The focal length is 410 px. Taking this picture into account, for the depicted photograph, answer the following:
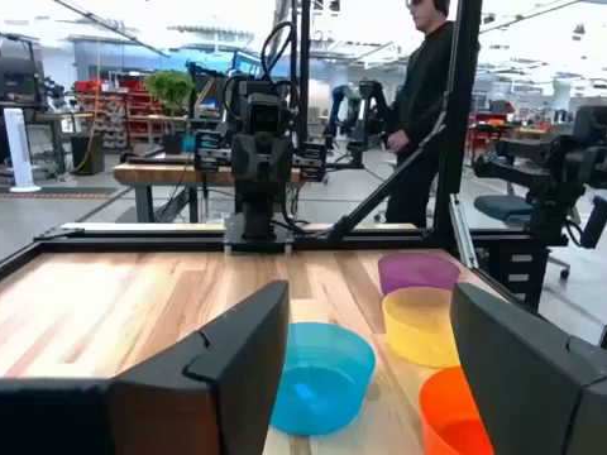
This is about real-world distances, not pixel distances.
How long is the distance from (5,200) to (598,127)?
5.39 metres

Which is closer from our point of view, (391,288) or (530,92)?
(391,288)

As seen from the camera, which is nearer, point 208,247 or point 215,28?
point 208,247

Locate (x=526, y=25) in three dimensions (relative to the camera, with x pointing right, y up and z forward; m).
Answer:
(2.505, 2.269, 4.375)

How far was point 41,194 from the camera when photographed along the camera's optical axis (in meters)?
4.87

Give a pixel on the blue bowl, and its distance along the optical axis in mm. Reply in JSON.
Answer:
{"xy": [319, 372], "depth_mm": 407}

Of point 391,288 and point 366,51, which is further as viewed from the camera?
point 366,51

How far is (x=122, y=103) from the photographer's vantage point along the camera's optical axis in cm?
492.2

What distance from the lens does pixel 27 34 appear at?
4865mm

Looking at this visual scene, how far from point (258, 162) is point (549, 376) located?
483 mm

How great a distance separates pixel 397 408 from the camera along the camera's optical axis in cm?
36.3

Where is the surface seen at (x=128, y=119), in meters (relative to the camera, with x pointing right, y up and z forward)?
(-2.013, 1.250, 4.928)

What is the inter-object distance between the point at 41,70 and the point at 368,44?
3.66 metres

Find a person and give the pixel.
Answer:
(429,89)

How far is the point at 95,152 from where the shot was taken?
16.636 ft

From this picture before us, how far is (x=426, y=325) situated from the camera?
464 mm

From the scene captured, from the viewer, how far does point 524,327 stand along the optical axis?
7.3 cm

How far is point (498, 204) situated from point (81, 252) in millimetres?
2739

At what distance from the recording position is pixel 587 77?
177.73 inches
